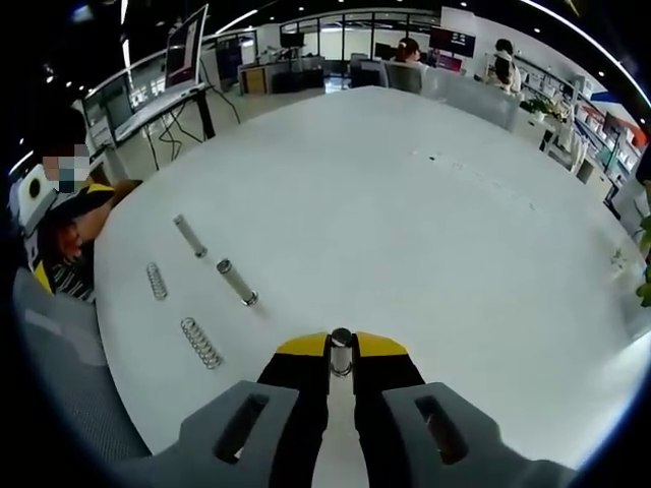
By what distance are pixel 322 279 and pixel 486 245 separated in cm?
20.1

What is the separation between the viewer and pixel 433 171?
1.049 feet

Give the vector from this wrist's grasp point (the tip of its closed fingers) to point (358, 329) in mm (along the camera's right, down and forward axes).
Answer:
(16, 11, 40)

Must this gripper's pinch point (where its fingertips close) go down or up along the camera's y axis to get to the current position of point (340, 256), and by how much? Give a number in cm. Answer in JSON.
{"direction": "up", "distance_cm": 4.6}

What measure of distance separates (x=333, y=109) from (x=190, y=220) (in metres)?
0.49

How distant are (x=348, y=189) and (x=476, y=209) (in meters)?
0.19

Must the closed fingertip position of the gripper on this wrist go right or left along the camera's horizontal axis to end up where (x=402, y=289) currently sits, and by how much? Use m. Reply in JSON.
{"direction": "right", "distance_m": 0.059}

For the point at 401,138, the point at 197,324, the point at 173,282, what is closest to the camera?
the point at 197,324

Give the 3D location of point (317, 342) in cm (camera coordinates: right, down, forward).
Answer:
(-0.8, 4.9, 9.6)

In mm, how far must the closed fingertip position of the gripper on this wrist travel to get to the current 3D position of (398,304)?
74

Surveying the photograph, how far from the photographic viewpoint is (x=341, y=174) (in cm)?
30.9

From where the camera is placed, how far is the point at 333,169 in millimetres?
319

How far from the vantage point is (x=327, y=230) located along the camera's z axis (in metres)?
0.24

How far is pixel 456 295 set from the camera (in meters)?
0.18

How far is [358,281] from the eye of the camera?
7.69 inches

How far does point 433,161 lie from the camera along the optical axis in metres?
0.34

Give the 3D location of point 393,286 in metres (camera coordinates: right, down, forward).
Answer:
(0.054, 0.042, 0.191)

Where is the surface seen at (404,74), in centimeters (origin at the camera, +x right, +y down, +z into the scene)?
(61.3, -145.1, 139.9)

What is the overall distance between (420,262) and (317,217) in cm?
12.6

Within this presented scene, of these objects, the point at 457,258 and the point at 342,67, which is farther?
the point at 342,67

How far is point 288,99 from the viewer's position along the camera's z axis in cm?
325.8

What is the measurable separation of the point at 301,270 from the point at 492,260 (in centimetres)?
21.7

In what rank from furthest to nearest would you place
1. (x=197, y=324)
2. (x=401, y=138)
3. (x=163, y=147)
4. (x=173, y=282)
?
(x=163, y=147) → (x=401, y=138) → (x=173, y=282) → (x=197, y=324)

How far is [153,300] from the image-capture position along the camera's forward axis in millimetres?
175

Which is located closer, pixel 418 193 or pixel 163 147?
pixel 418 193

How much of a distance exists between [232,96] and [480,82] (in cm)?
498.1

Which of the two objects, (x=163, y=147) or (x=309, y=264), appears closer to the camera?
(x=309, y=264)
